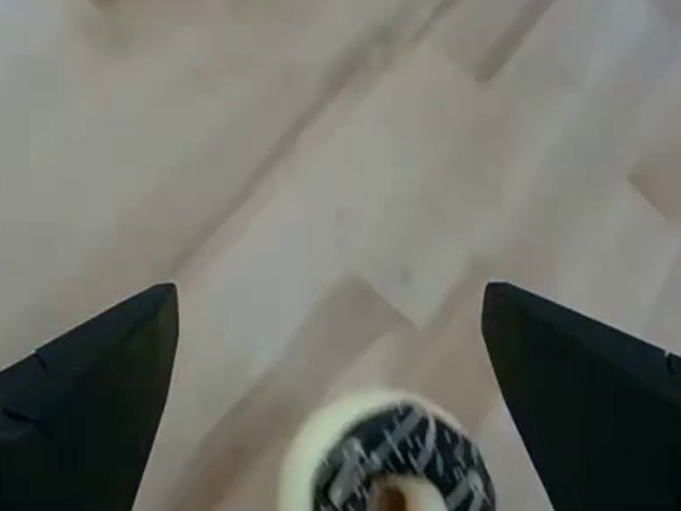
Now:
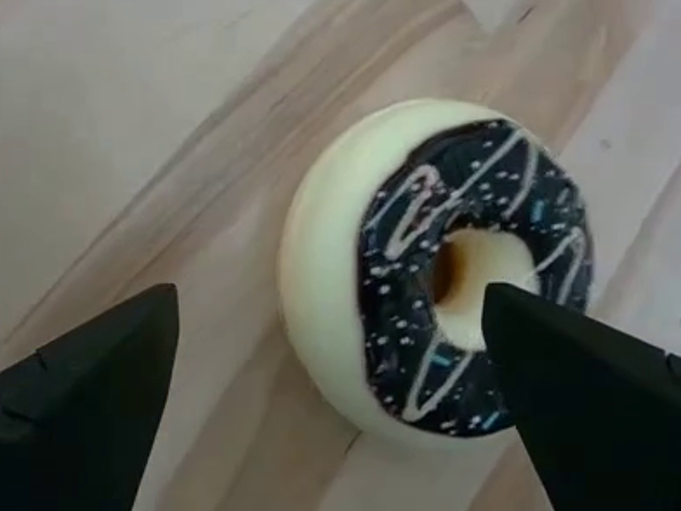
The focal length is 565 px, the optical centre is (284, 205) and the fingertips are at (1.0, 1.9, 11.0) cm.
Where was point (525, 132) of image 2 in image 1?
[425, 412]
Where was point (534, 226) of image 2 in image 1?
[439, 480]
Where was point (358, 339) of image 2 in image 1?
out of view
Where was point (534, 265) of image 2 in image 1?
[446, 506]
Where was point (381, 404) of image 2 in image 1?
out of view
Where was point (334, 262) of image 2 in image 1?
[301, 508]
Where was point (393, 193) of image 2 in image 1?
[332, 461]
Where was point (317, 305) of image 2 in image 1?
out of view
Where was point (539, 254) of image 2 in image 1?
[447, 497]
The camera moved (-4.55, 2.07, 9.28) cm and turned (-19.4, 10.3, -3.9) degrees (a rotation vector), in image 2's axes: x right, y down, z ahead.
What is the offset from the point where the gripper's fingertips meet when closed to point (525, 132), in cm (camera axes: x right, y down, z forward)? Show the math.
Match in image 1: (425, 412)
Lens distortion: small
With the camera's turn undone = (425, 412) rotated by (19.4, -10.3, 3.9) degrees = (308, 214)
Parallax in x = 308 - 525 = -217 px
Pixels from centre = 308 - 284 = 24 px
Depth = (focal length * move right - pixels from centre * move ahead) / parallax = (565 * (-4.55) - 24 * 9.28) / (-217) = (-2570.75 - 222.72) / (-217) = -2793.47 / (-217) = 12.9 cm
Right of the camera = (x - centre x) * depth / focal length = (525 - 284) * 12.9 / 565 = 5.5 cm
Down from the camera = (y - centre y) * depth / focal length = (132 - 205) * 12.9 / 565 = -1.7 cm
Offset = (right, down, depth) - fingertips = (5.5, -1.7, 12.9) - (1.0, 1.9, 11.0) = (4.5, -3.6, 1.9) cm
Between the fingers? no
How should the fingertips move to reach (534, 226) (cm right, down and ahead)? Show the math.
Match in image 1: (439, 480)
Lens distortion: small
With the camera's turn undone = (439, 480) rotated by (19.4, -10.3, 3.9) degrees = (313, 271)
Parallax in x = 313 - 534 = -221 px
Pixels from centre = 313 - 284 = 29 px
Depth = (focal length * move right - pixels from centre * move ahead) / parallax = (565 * (-4.55) - 29 * 9.28) / (-221) = (-2570.75 - 269.12) / (-221) = -2839.87 / (-221) = 12.9 cm
Right of the camera = (x - centre x) * depth / focal length = (534 - 284) * 12.9 / 565 = 5.7 cm
Down from the camera = (y - centre y) * depth / focal length = (226 - 205) * 12.9 / 565 = 0.5 cm
Offset = (right, down, depth) - fingertips = (5.7, 0.5, 12.9) - (1.0, 1.9, 11.0) = (4.7, -1.4, 1.9) cm
Between the fingers? no
